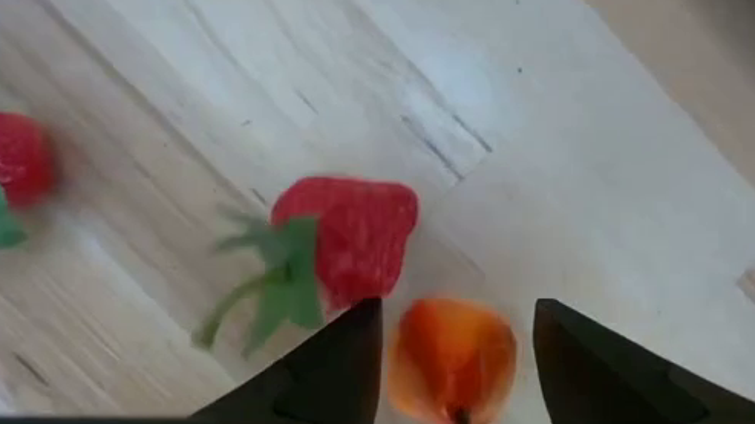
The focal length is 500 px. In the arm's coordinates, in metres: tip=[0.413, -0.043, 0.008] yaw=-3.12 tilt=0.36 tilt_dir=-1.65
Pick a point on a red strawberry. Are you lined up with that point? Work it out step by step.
Red strawberry: pixel (348, 239)
Where the gripper would land: (457, 314)
Error right in the picture ≈ -0.026 m
Error up in the picture ≈ 0.018 m
Picture right, in the arm's axes = (cos(yaw), sin(yaw)) = (cos(-3.12), sin(-3.12)) = (-1.000, -0.022)
Picture up, in the arm's axes = (-sin(yaw), cos(yaw)) = (0.022, -1.000)
Move = error right × picture right + error up × picture up = -0.026 × (-1.000, -0.022) + 0.018 × (0.022, -1.000) = (0.026, -0.017) m
New position = tip + move = (0.413, -0.043) + (0.026, -0.017) = (0.439, -0.060) m
Length of the move = √(0.026² + (-0.017)²) = 0.031 m
Lined up (within 0.02 m)? 0.031 ≥ 0.02, so no
